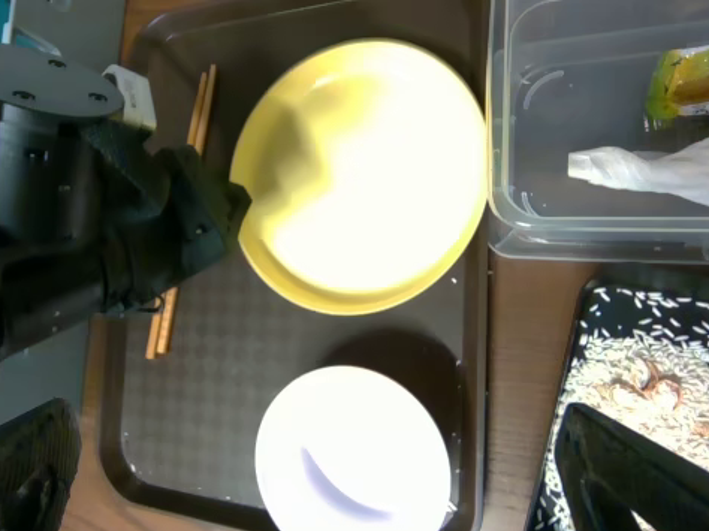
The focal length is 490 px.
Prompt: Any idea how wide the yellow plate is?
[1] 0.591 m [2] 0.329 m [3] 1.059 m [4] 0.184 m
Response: 4

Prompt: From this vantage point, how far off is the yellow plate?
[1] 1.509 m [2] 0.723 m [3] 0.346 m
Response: 3

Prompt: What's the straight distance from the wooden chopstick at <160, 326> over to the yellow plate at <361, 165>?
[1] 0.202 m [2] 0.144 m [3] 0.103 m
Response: 1

